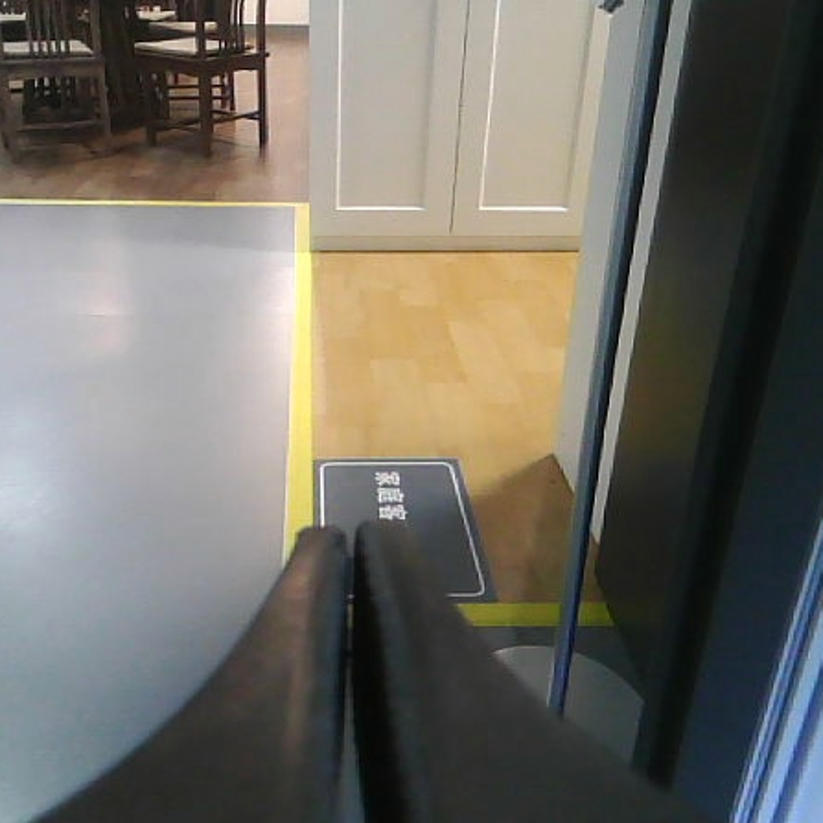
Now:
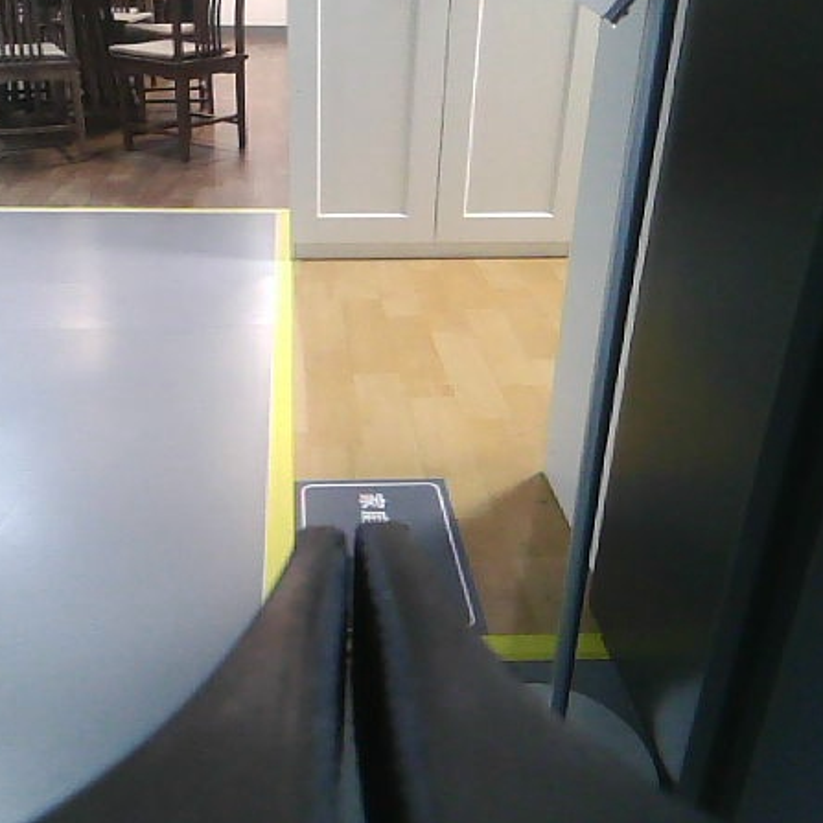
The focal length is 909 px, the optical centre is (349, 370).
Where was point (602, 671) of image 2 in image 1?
[604, 635]
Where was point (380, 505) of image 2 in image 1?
[395, 482]
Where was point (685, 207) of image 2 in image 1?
[685, 191]
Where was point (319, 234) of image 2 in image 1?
[337, 227]
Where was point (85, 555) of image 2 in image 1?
[114, 525]
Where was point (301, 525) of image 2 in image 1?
[318, 502]
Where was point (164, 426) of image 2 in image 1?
[188, 407]
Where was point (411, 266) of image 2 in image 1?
[427, 258]
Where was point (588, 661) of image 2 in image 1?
[590, 628]
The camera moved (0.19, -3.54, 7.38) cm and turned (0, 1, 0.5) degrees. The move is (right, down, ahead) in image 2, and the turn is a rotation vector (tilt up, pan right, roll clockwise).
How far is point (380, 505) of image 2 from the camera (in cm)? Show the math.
Same point in image 1: (395, 482)
Lens distortion: small
Without the rotation = (395, 482) rotated by (0, -1, -0.5) degrees = (380, 482)
Disparity in y = 482 - 505 = -23 px
Pixels from centre = 482 - 370 = 112 px
Depth = (focal length · move down - pixels from centre · move ahead) / disparity = (909 · (-3.54) - 112 · 7.38) / (-23) = (-3217.86 - 826.56) / (-23) = -4044.42 / (-23) = 175.8 cm
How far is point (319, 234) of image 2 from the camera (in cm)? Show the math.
Same point in image 1: (337, 227)
Lens distortion: small
Without the rotation = (337, 227) rotated by (0, -1, -0.5) degrees = (320, 227)
Disparity in y = 227 - 234 = -7 px, too small to triangulate
Depth ≈ 305.7 cm
